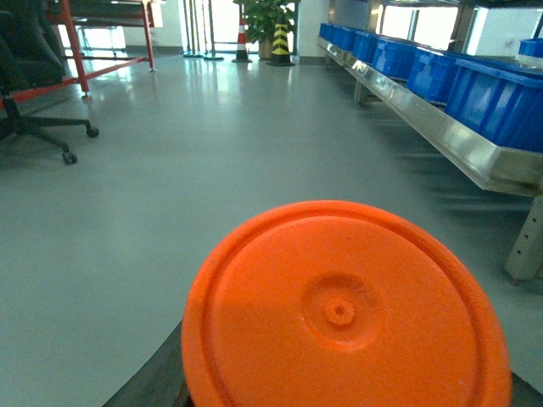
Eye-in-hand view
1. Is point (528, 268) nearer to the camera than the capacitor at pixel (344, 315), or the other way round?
The capacitor at pixel (344, 315)
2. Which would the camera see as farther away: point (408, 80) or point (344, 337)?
Point (408, 80)
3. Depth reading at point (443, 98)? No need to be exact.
48 in
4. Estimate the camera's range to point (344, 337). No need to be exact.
3 in
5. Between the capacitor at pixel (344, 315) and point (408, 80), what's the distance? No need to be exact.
63 in
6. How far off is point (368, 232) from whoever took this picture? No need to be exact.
3 in
